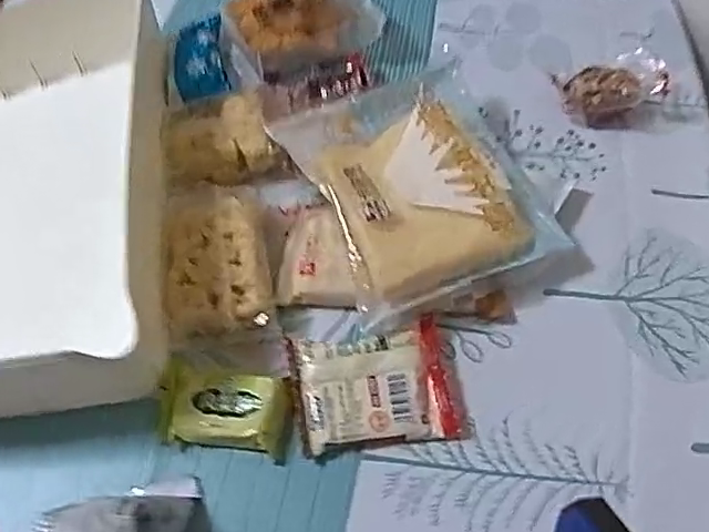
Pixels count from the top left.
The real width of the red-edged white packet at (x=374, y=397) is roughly 2.2 inches.
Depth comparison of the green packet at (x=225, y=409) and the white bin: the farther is the white bin.
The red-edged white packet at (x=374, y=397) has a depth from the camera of 13.6 inches.
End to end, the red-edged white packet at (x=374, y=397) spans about 3.2 inches.
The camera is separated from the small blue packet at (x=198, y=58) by 18.0 inches.
